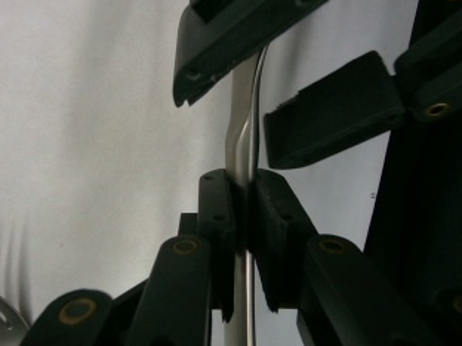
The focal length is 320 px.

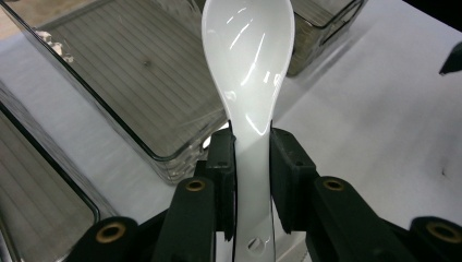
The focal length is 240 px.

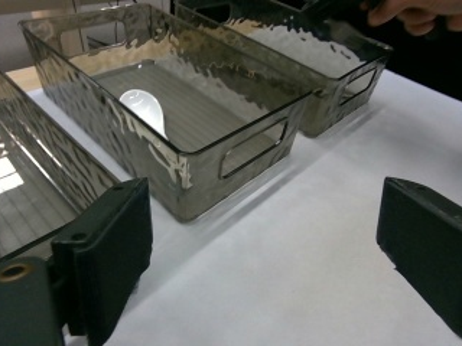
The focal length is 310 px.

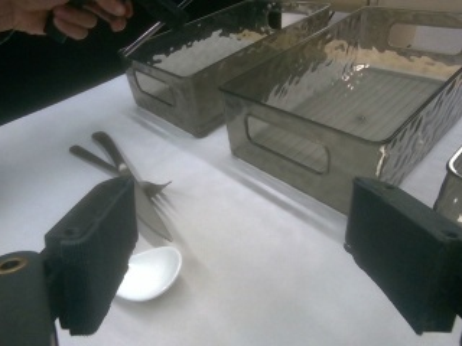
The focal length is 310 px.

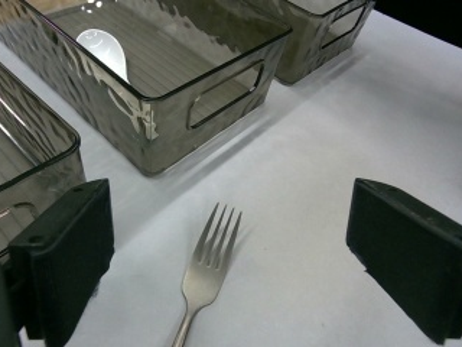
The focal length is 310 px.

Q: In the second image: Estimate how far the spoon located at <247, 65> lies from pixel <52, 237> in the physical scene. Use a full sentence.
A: Taking depth into account, pixel <52, 237> and the spoon located at <247, 65> are 206 mm apart.
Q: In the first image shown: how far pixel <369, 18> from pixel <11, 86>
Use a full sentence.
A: The segment joining pixel <369, 18> and pixel <11, 86> has a length of 167 mm.
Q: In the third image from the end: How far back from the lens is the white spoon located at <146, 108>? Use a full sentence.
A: The camera is separated from the white spoon located at <146, 108> by 330 mm.
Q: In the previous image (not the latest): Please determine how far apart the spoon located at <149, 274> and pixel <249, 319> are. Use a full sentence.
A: A straight line from the spoon located at <149, 274> to pixel <249, 319> would be 74 mm long.
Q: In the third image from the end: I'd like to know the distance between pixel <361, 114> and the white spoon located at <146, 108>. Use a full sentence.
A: The direct distance between pixel <361, 114> and the white spoon located at <146, 108> works out to 277 mm.
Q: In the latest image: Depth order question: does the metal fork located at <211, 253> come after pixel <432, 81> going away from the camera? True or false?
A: false
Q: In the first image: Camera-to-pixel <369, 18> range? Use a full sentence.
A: In camera coordinates, pixel <369, 18> has a depth of 160 mm.
